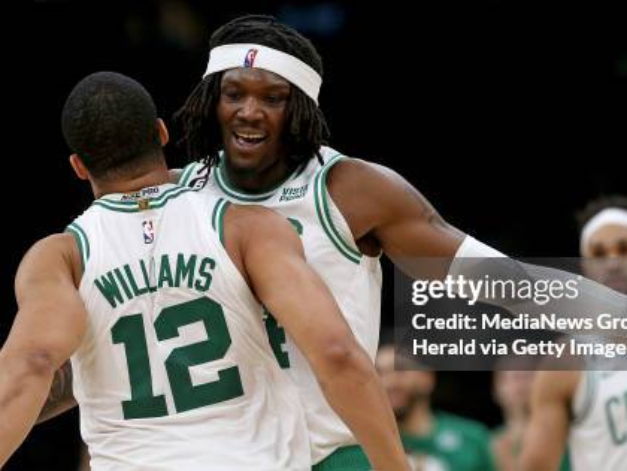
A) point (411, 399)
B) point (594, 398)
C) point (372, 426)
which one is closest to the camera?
point (372, 426)

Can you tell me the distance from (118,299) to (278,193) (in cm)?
173

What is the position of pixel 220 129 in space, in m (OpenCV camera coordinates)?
(-0.29, -0.33, 10.30)

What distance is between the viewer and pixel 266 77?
9930mm

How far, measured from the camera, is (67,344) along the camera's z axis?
822cm

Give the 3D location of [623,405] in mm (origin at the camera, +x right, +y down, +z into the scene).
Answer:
(1431, 786, 15321)

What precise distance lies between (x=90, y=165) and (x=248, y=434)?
36.5 inches

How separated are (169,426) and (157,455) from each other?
106 mm

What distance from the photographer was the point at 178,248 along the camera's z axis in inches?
329

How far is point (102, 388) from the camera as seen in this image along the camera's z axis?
27.9ft

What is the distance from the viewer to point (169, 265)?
27.5 feet

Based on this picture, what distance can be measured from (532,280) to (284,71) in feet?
3.31

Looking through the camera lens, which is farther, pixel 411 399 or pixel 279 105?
pixel 411 399

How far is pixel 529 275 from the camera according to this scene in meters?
10.1

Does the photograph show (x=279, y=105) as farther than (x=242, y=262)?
Yes

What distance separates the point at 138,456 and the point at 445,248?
6.75ft

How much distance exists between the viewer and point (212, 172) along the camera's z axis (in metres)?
10.4

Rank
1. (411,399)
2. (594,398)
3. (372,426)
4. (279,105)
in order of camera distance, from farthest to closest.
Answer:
(411,399) → (594,398) → (279,105) → (372,426)

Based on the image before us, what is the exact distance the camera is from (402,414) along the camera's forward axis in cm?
1848

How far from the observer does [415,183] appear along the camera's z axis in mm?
20610

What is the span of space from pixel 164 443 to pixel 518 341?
446 inches

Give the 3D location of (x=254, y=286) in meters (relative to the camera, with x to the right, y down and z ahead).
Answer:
(-0.15, 0.13, 8.37)
